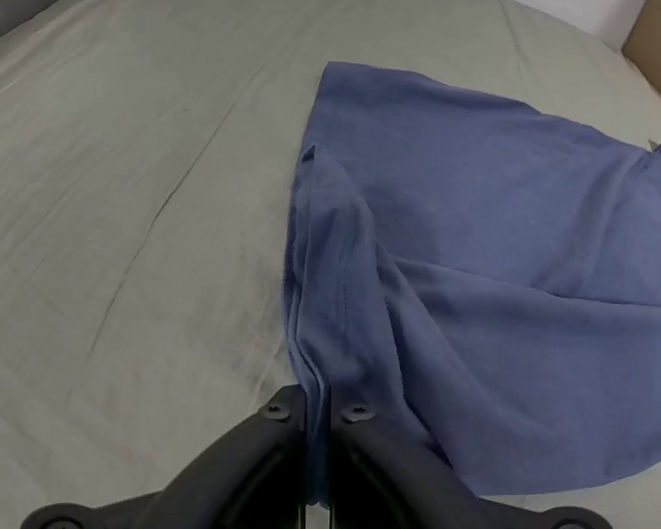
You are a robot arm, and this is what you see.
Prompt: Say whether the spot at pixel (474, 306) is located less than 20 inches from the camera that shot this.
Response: Yep

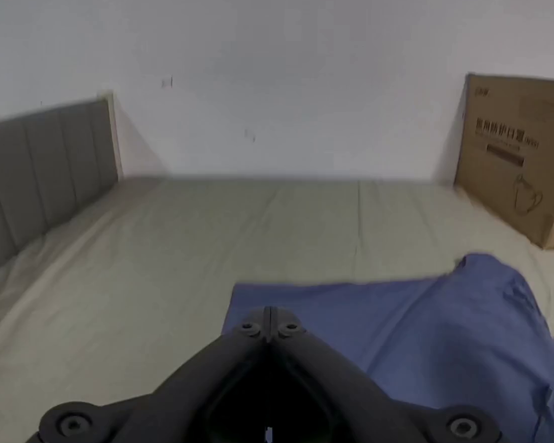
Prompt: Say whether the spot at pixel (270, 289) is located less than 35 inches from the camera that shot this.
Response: Yep

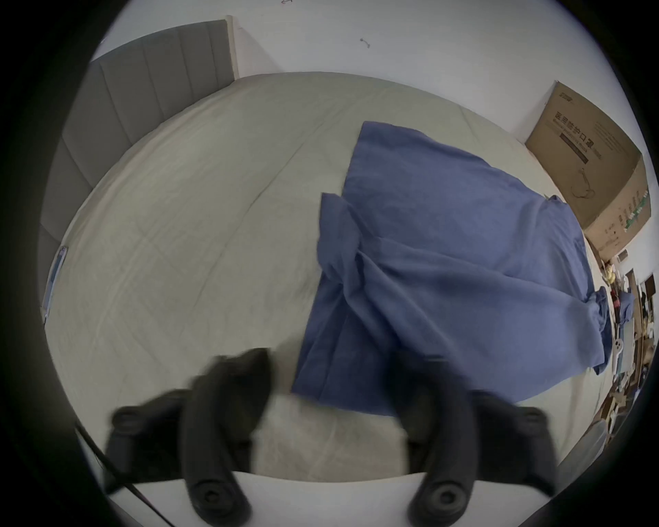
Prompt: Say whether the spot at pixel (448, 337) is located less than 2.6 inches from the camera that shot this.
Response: Nope

